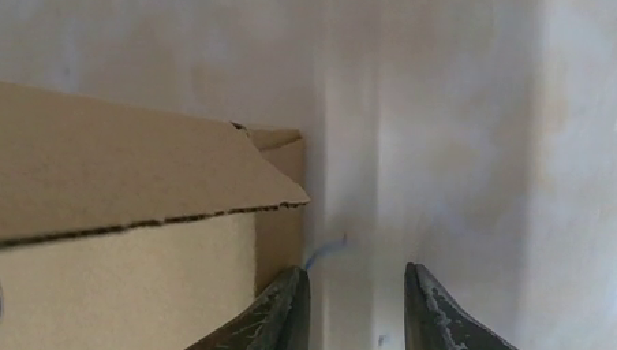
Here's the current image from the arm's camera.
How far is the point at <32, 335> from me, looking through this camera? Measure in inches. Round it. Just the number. 8
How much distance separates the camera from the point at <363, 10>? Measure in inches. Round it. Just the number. 6
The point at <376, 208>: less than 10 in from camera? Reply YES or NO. YES
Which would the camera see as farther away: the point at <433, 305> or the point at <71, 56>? point at <71, 56>
